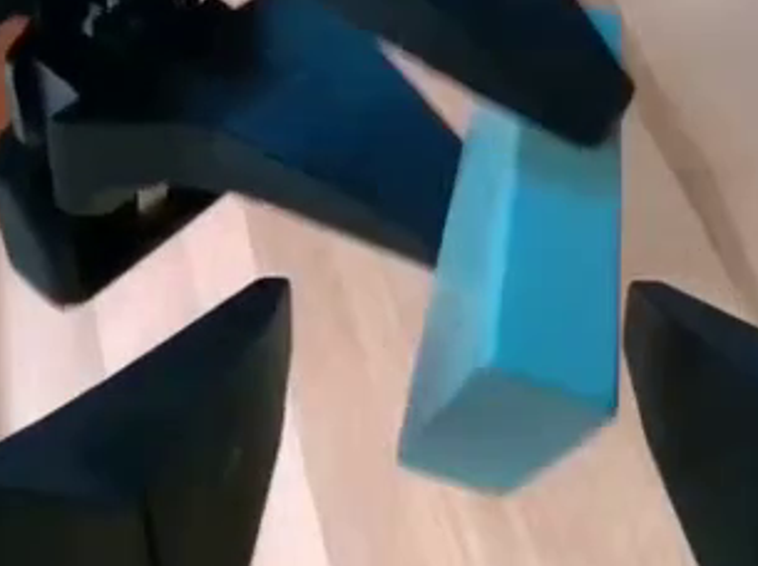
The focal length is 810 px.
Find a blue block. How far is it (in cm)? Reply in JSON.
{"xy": [518, 356], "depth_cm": 7.3}
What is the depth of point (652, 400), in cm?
9.9
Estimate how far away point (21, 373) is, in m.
0.517
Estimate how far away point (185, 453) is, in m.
0.065
